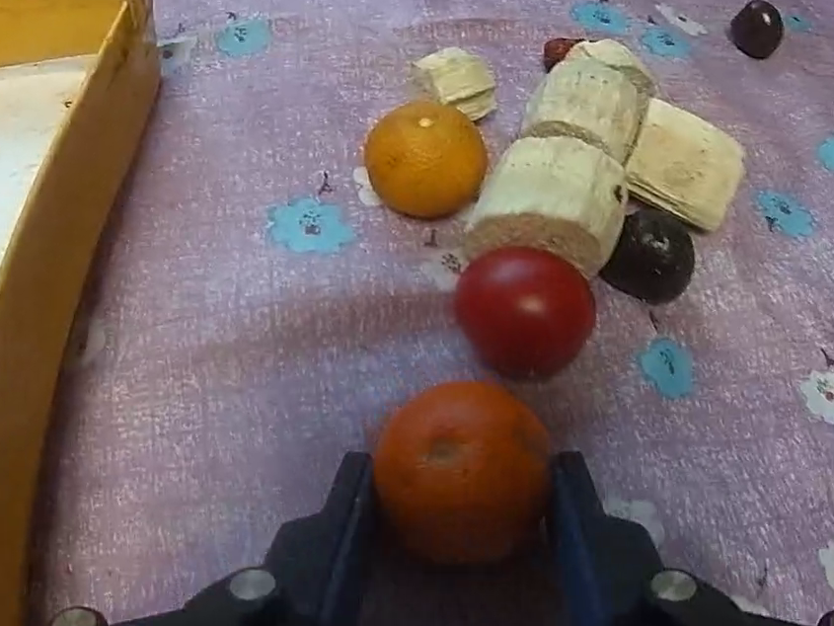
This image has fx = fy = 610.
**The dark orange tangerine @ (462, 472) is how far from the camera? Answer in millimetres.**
about 103 mm

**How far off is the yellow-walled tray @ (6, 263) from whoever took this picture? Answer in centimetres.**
about 9.8 cm

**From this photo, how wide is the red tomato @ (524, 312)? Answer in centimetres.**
about 3.2 cm

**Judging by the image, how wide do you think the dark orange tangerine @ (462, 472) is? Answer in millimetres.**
about 33 mm

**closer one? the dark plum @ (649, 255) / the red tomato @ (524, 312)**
the red tomato

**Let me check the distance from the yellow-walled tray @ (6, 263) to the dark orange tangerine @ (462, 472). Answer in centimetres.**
about 10.0 cm

